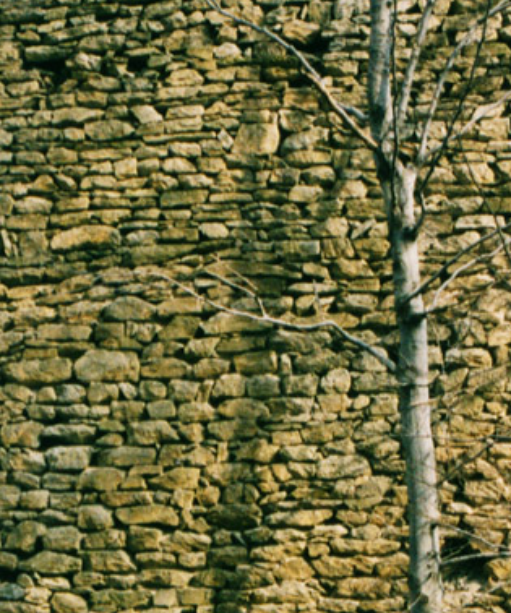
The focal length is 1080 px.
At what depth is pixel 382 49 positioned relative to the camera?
15.4ft

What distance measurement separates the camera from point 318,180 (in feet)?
17.8

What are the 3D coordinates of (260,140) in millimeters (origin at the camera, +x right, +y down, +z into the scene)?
(17, -824, 5439)

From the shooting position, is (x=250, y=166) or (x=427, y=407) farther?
(x=250, y=166)

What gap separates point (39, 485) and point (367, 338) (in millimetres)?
1760

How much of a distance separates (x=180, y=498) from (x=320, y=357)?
965 millimetres

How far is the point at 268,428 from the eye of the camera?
5260mm

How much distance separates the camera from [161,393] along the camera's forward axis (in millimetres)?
5273

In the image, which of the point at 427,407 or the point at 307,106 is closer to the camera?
the point at 427,407

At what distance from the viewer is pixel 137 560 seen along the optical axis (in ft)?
16.9

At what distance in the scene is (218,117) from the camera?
544cm

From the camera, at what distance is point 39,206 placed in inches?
212

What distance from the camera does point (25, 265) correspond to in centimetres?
536

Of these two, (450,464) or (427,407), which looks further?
(450,464)

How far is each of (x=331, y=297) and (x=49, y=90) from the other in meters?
1.78

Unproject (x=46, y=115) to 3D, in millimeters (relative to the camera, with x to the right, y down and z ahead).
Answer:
(-1064, -971, 5436)

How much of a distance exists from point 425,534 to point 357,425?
903mm

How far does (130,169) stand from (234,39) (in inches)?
32.9

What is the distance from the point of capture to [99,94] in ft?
17.9

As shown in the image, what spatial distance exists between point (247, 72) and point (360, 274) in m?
1.16

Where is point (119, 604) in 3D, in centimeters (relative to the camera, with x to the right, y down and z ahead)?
(-65, 144, 511)
